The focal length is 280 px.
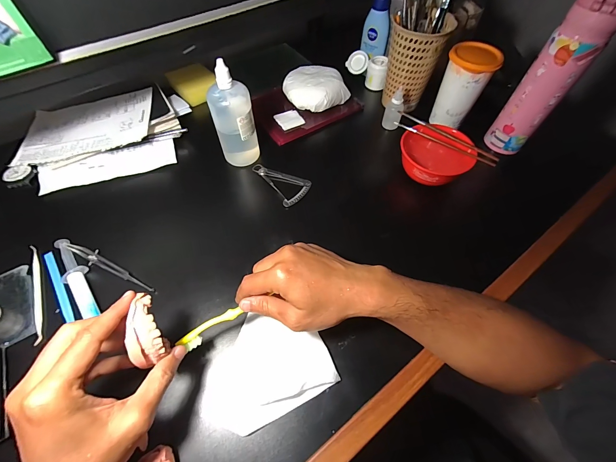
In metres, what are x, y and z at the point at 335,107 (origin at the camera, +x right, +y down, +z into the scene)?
(0.056, -0.246, 0.562)

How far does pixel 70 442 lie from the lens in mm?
194

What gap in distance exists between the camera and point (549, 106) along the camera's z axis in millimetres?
419

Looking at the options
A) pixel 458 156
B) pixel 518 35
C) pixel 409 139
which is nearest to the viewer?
pixel 458 156

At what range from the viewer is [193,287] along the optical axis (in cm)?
36.4

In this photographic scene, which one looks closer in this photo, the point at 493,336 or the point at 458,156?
the point at 493,336

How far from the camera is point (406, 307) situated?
26.8cm

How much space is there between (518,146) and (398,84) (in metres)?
0.233

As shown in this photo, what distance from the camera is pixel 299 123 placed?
0.524m

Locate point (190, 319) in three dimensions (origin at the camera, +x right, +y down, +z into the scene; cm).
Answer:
(-13.9, 10.5, 33.4)

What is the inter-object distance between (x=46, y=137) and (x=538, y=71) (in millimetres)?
770

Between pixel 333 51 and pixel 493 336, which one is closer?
pixel 493 336

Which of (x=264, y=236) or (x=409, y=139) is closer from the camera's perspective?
(x=264, y=236)

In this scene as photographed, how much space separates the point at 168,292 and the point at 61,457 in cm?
18.3

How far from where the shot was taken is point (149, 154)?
48.4cm

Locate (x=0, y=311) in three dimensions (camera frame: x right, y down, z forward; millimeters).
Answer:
(-367, 96, 337)

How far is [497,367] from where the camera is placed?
0.271m

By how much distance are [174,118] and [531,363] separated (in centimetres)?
59.8

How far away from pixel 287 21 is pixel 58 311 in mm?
744

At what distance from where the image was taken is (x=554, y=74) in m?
0.388

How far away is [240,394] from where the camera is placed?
11.79 inches

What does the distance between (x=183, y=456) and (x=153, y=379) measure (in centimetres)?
9.6

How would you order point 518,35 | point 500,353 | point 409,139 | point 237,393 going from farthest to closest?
1. point 518,35
2. point 409,139
3. point 237,393
4. point 500,353
